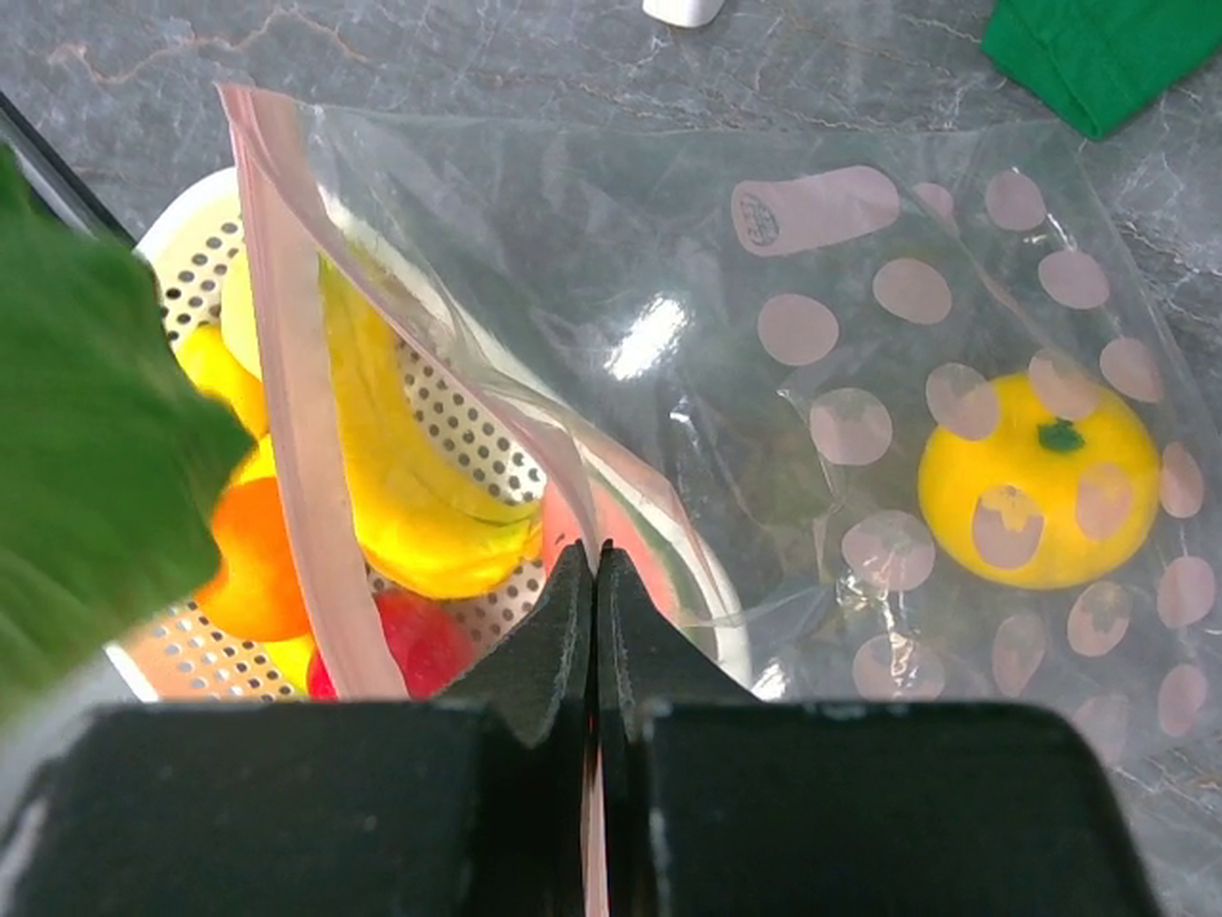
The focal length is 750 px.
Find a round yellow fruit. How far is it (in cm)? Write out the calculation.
Pixel: (1066, 533)
Endpoints: (1019, 585), (1053, 412)
Apparent size = sqrt((1053 - 1019)^2 + (585 - 412)^2) = 176 px
Real size: about 7.6 cm
Depth = focal length * real size / apparent size = 750 * 7.6 / 176 = 32.4 cm
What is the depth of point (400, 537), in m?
0.334
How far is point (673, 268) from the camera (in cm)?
36.3
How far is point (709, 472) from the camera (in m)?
0.335
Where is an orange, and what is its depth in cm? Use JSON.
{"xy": [252, 600], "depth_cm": 32.7}
